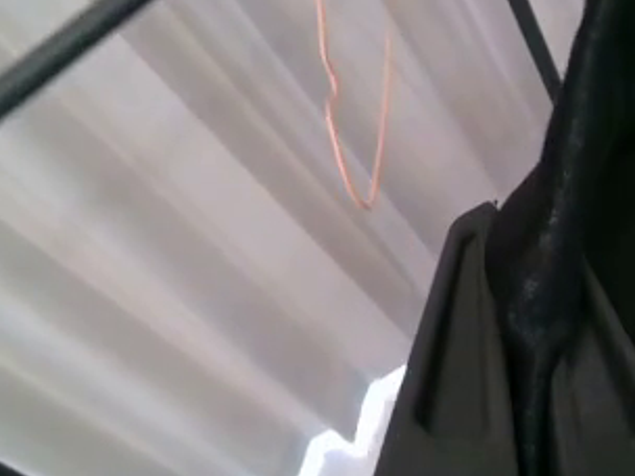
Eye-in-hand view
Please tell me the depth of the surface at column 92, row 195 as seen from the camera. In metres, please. 1.282 metres
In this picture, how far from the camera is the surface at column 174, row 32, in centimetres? 120.5 centimetres
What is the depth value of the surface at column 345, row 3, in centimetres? 131.3 centimetres
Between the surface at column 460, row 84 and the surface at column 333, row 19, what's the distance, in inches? 15.3 inches
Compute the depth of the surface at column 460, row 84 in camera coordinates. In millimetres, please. 1558 millimetres
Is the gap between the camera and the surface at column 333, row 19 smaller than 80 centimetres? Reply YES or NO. NO
